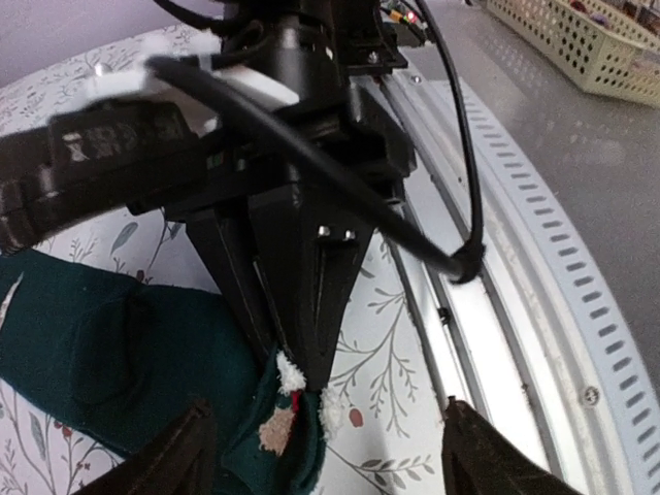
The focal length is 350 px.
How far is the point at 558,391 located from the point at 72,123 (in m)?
0.21

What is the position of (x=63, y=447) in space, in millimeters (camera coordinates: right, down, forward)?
(-132, 102, 121)

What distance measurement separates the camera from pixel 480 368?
0.15 metres

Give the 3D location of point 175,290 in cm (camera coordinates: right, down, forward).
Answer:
(-7.3, 2.3, 15.8)

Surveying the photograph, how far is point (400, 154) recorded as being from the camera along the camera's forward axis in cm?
12.7

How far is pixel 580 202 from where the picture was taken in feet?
0.68

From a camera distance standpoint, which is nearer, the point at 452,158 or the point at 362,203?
the point at 362,203

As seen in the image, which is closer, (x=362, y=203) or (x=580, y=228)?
(x=362, y=203)

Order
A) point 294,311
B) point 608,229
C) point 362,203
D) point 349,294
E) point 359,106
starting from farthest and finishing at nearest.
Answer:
point 608,229, point 349,294, point 294,311, point 359,106, point 362,203

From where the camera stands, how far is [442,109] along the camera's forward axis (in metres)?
0.26

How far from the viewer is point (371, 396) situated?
0.14m

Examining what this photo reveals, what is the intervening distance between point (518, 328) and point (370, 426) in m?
0.09

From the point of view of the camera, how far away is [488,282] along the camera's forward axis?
0.17m

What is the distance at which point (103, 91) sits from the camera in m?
0.06

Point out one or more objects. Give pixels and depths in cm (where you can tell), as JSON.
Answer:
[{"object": "cream basket", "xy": [578, 41], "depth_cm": 28.4}, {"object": "black cable", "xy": [413, 236]}, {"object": "metal rail", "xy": [505, 299], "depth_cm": 16.9}]

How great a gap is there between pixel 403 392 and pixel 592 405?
0.10 metres

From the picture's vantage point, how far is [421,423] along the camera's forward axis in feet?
0.45

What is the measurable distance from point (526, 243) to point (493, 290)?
0.04 m
